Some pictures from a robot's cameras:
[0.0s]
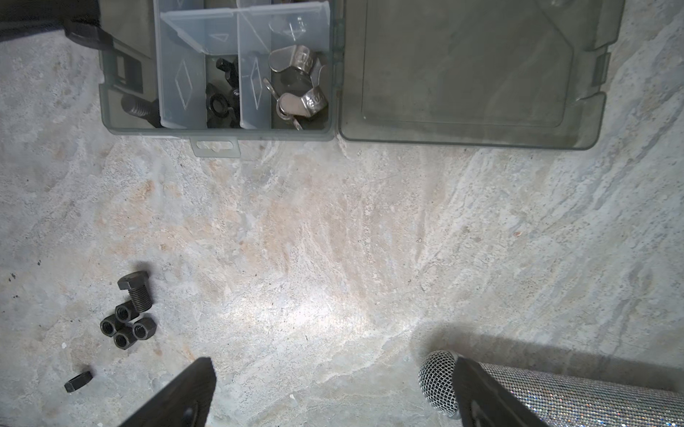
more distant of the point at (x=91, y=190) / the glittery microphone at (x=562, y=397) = The point at (x=91, y=190).
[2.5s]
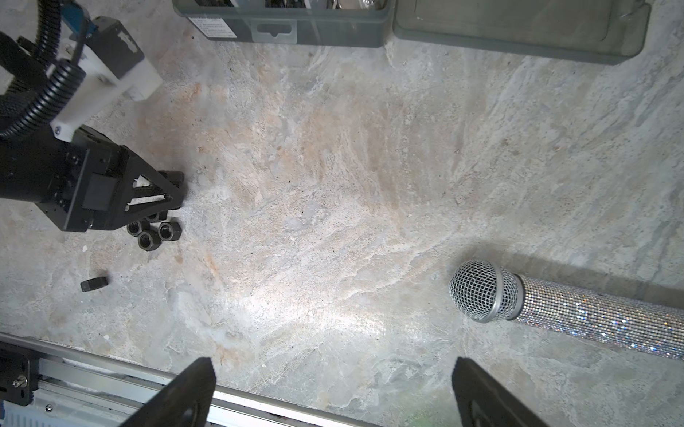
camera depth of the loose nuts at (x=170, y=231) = 0.282 m.
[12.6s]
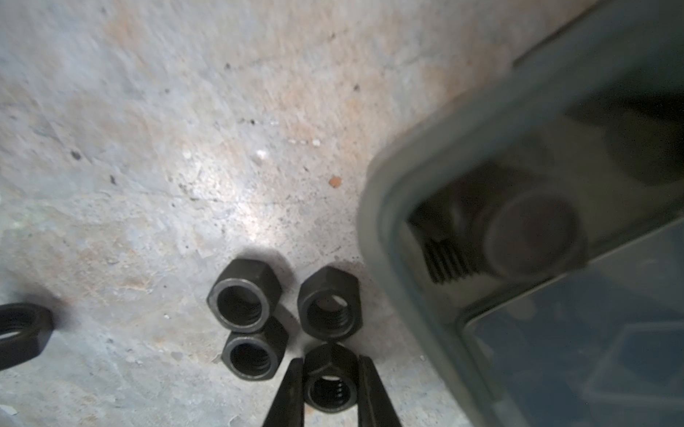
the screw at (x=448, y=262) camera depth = 0.067 m.
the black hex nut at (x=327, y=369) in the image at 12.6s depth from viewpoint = 0.082 m.
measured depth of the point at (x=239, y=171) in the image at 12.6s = 0.078 m.
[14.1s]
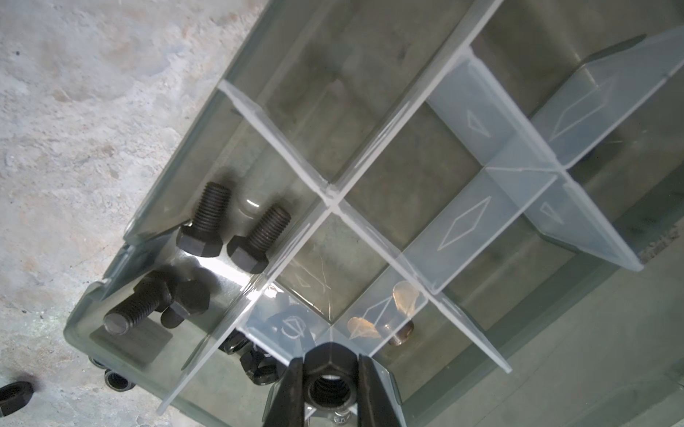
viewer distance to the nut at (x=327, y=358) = 0.083 m.
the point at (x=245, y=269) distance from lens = 0.146 m.
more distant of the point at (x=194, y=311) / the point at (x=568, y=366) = The point at (x=568, y=366).
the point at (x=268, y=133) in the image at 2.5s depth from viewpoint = 0.271 m.
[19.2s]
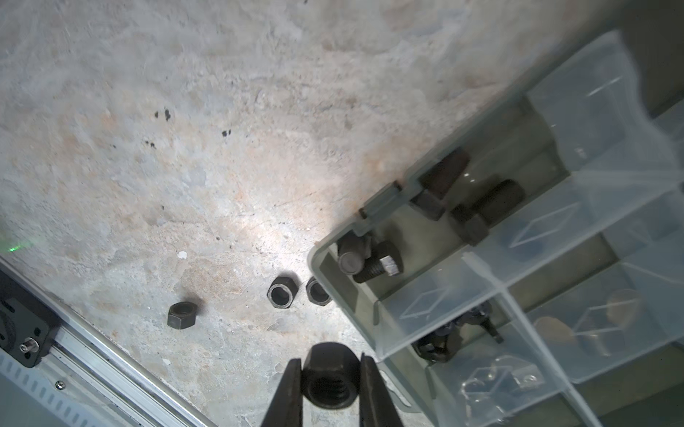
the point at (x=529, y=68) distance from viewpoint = 0.154 m.
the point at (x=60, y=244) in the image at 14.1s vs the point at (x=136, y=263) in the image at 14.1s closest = The point at (x=136, y=263) in the image at 14.1s.
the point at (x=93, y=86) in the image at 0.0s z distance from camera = 0.261 m.
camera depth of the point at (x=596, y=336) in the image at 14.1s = 0.197 m.
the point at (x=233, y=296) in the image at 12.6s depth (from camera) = 0.081 m.
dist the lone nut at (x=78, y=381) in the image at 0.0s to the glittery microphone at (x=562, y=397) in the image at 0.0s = 0.515 m.
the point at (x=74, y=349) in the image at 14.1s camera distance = 0.182 m.
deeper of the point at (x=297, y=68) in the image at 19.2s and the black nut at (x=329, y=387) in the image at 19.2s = The point at (x=297, y=68) in the image at 19.2s.
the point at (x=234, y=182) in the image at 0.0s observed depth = 0.251 m.
